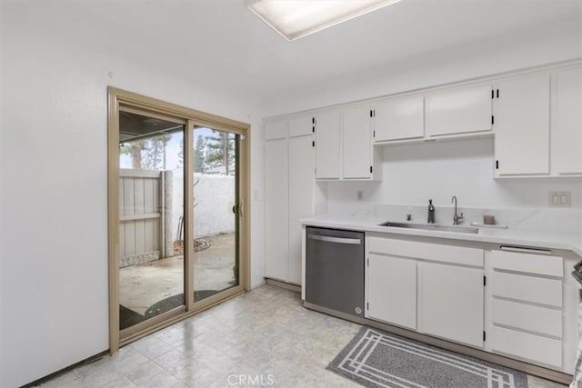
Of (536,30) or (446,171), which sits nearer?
(536,30)

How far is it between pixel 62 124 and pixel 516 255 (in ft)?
11.1

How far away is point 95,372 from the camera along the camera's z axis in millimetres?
1993

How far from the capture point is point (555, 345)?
1873mm

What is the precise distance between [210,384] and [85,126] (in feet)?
6.81

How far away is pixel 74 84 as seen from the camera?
79.2 inches

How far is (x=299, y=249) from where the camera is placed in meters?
3.47

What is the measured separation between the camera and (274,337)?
8.06 feet

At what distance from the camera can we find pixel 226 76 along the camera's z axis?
291 cm

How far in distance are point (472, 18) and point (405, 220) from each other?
1876mm

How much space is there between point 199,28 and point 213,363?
99.7 inches

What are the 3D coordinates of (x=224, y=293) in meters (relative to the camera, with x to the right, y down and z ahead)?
(-0.80, 1.19, 3.31)

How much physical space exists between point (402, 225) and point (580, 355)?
5.72 feet

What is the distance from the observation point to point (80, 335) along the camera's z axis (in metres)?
2.05

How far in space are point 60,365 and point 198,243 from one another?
1.45m

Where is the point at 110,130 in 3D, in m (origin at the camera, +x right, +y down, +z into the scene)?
(-1.45, -0.51, 2.21)

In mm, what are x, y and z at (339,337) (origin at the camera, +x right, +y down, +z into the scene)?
(436, 1288, 2467)

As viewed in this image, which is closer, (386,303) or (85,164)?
(85,164)

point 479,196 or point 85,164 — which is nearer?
point 85,164

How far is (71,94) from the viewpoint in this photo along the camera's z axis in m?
2.00

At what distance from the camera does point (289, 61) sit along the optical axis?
261 cm
